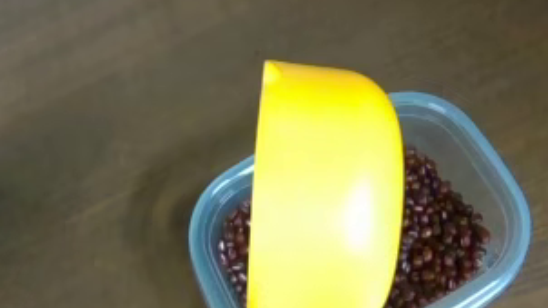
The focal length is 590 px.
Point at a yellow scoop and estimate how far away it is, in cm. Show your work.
Position in the image: (327, 173)
Opposite edges: (251, 242), (396, 251)
Span in pixels = √((396 − 251)² + (251 − 242)²) = 145 px
Actual span ≈ 2.5 cm
Distance from the camera = focal length × actual span / span in pixels = 590 × 2.5 / 145 = 10.2 cm
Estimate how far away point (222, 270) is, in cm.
30.2
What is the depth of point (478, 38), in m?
0.41
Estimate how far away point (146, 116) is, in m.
0.41
